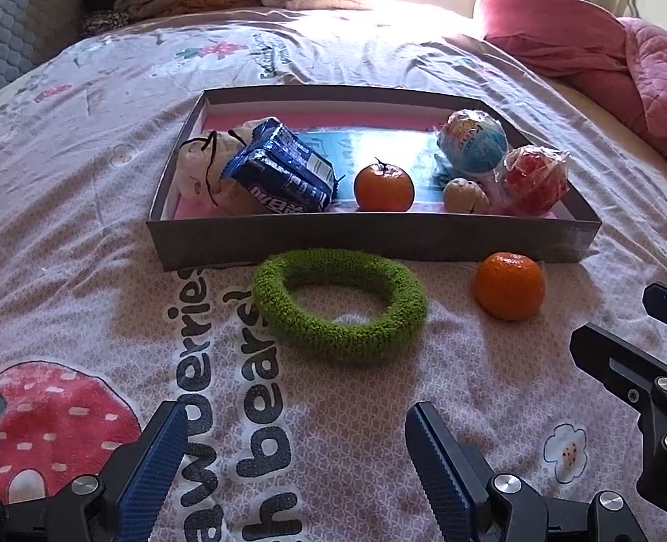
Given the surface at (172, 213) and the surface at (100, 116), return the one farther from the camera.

the surface at (100, 116)

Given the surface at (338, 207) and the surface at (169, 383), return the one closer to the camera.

the surface at (169, 383)

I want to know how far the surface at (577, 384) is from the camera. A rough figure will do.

168 millimeters

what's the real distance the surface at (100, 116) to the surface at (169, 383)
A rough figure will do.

362 millimeters

